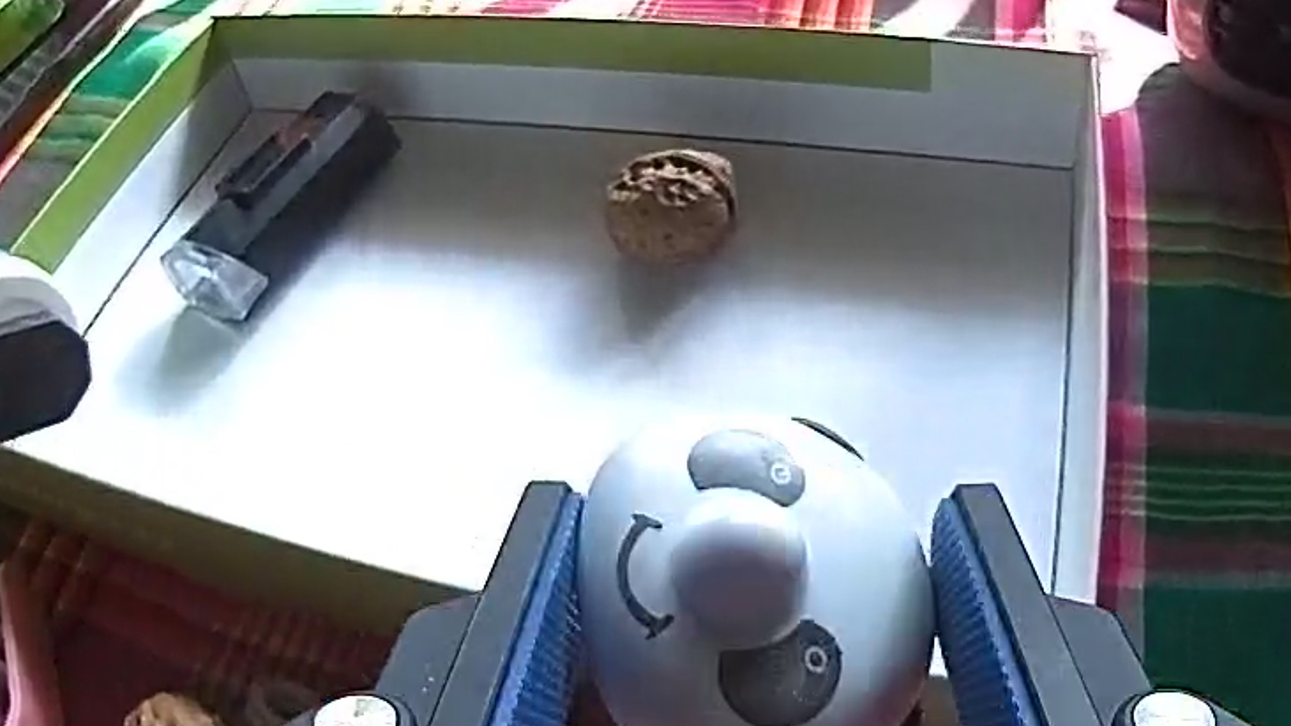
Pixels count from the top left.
> If the walnut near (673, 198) is the reference, is the white panda-faced toy closer to the camera or farther away?
closer
> Would you say the walnut is wider than 2 in? Return a boolean.
false
> To get the white panda-faced toy to the walnut, which way does it have to go in the frame: down or up?
up
